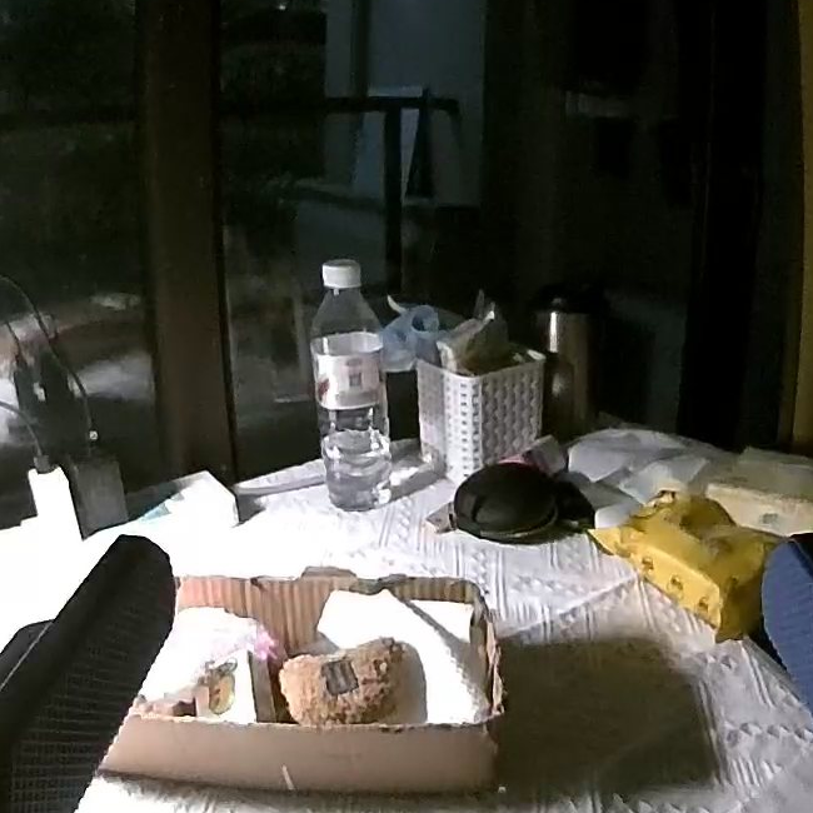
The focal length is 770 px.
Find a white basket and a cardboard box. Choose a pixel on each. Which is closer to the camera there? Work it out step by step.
White basket: pixel (482, 419), depth ≈ 71.3 cm
Cardboard box: pixel (419, 758), depth ≈ 35.1 cm
Comparison: 35.1 < 71.3
Closer: cardboard box
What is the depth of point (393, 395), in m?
0.829
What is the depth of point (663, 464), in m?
0.670
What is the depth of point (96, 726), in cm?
8.2
